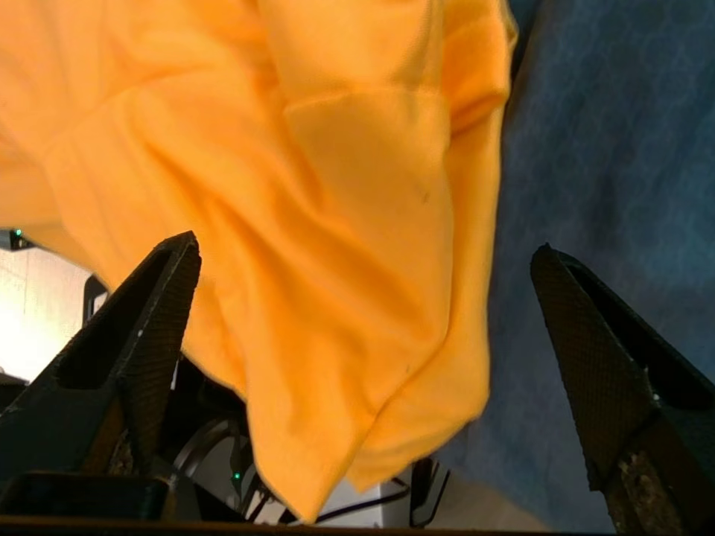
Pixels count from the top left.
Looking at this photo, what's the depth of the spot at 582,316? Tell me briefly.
9.7 cm.
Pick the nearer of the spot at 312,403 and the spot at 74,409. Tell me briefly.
Pretty sure it's the spot at 74,409.
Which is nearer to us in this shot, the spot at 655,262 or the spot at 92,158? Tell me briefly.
The spot at 655,262.
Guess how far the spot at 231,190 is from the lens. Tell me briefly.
It's about 15.3 cm away.
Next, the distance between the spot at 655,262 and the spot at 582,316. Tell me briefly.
It's about 5.3 cm.
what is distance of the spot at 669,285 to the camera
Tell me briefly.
Maybe 13.5 cm.
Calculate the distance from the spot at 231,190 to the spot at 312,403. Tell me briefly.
I get 7.5 cm.
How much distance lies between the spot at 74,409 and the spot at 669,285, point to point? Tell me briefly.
I'd say 14.4 cm.
